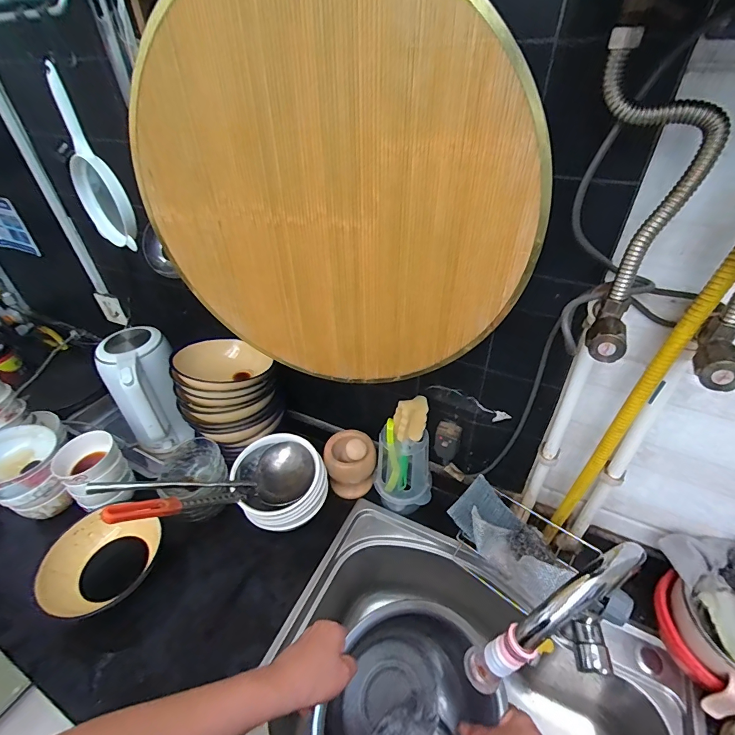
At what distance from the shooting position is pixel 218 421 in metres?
0.729

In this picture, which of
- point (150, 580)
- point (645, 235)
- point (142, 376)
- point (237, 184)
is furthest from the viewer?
point (142, 376)

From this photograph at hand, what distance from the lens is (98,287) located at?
1.059 metres

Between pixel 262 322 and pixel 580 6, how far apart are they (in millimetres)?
468

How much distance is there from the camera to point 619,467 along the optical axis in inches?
22.45

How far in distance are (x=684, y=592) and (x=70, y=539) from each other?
0.988 metres

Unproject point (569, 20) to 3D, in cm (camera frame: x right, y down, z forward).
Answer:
(18.1, -31.2, 35.1)

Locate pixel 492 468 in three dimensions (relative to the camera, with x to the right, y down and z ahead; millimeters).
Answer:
(229, 184, 713)

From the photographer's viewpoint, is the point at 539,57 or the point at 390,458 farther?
the point at 390,458

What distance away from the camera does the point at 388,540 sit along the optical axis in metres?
0.742

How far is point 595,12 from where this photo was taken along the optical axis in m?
0.349

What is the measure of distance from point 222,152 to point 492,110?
27.5cm

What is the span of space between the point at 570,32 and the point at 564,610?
1.731ft

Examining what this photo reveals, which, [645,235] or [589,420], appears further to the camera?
[589,420]

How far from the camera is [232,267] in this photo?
50.1cm

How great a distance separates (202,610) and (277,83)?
77.1cm

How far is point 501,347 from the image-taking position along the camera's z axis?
0.572 meters

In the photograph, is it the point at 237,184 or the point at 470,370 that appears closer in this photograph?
the point at 237,184

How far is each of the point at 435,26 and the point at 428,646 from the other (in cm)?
65.8

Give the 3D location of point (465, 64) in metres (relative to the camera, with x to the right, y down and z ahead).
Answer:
(0.081, -0.250, 0.323)

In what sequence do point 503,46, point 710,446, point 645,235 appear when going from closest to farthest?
1. point 503,46
2. point 645,235
3. point 710,446

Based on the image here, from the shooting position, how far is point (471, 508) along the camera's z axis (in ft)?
1.921

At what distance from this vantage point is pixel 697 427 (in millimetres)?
499
